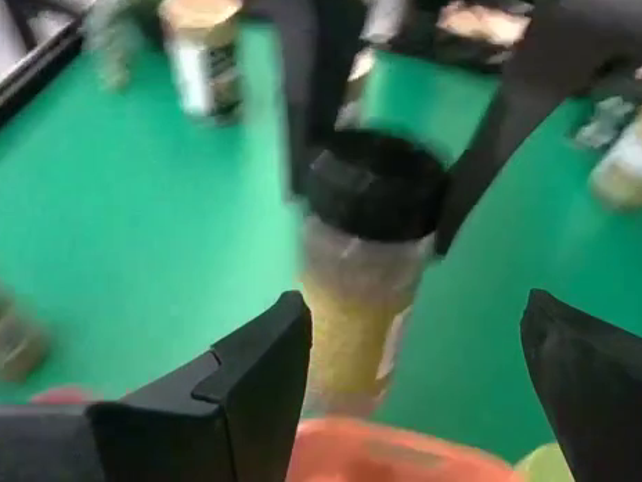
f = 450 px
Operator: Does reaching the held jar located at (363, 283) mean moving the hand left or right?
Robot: Left
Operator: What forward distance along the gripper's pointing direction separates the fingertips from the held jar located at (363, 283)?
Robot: 26 mm
